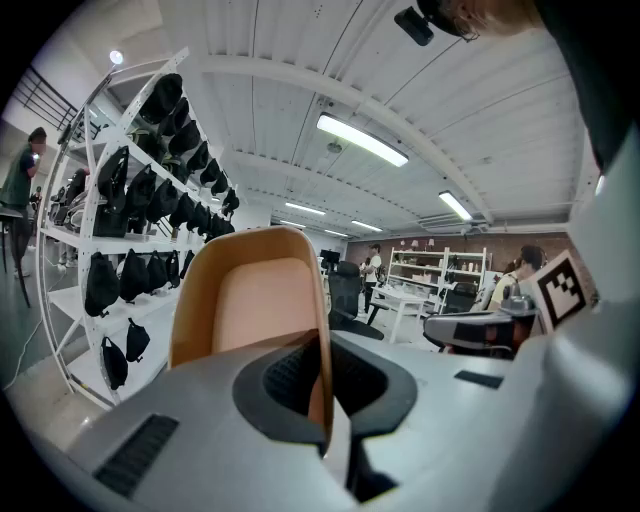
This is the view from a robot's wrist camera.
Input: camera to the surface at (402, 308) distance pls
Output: 2.042 metres
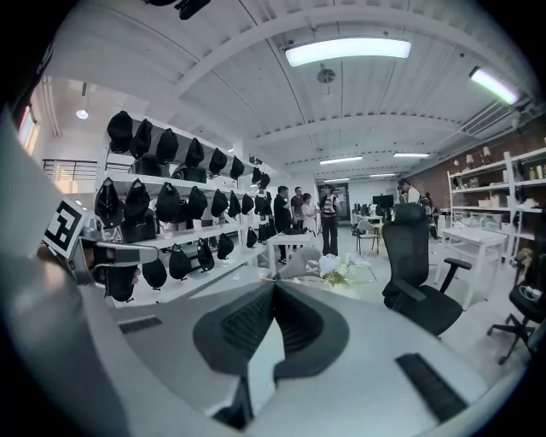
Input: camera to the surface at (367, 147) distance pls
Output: 3.079 metres
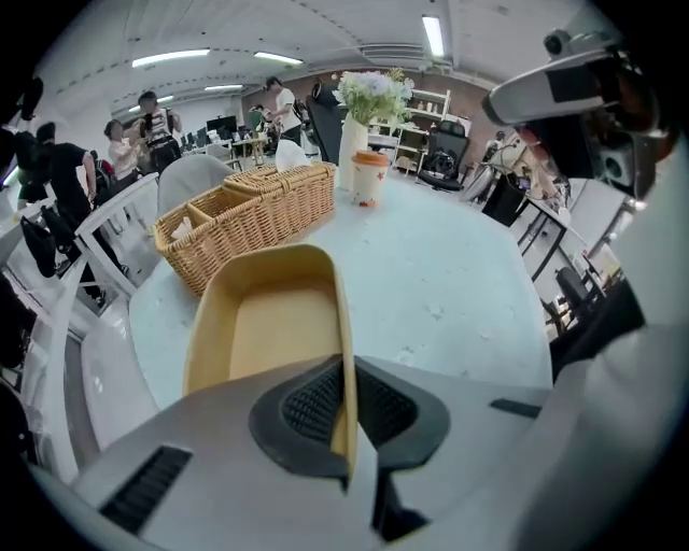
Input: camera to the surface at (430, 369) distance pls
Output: 0.147 metres
